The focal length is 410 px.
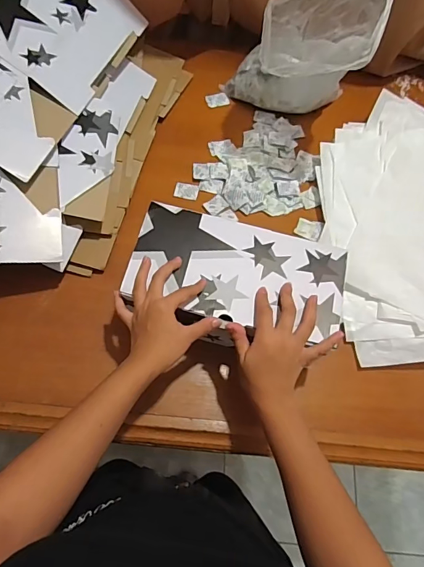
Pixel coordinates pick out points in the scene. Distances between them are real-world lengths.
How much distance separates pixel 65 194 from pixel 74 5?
1.072ft

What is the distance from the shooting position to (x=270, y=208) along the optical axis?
28.02 inches

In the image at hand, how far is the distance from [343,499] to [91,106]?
2.077 feet

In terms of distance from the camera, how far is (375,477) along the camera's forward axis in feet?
4.255

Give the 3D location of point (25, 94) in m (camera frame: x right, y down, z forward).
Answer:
(-0.271, -0.270, 0.578)

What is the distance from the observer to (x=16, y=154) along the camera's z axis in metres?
0.553

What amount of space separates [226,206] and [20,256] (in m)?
0.340

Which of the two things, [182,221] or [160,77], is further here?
[160,77]

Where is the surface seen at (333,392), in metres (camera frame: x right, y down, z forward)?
(0.172, 0.159, 0.602)

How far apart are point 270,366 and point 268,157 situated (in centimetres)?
42.0

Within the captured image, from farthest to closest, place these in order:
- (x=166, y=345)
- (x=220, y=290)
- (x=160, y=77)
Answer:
1. (x=160, y=77)
2. (x=220, y=290)
3. (x=166, y=345)

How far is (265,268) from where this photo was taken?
0.556 meters

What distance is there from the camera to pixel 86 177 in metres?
0.610

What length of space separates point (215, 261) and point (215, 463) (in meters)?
0.911

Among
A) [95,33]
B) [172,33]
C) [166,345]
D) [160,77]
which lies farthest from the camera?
[172,33]

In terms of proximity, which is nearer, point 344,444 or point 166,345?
point 166,345

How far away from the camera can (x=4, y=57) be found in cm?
57.5

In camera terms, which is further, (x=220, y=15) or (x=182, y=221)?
(x=220, y=15)

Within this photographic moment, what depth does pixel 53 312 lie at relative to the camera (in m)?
0.589

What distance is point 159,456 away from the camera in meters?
1.252

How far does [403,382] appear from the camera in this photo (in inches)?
24.72

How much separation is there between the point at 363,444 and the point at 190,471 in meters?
0.796

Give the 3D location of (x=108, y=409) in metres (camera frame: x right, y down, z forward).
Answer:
(-0.106, 0.129, 0.402)
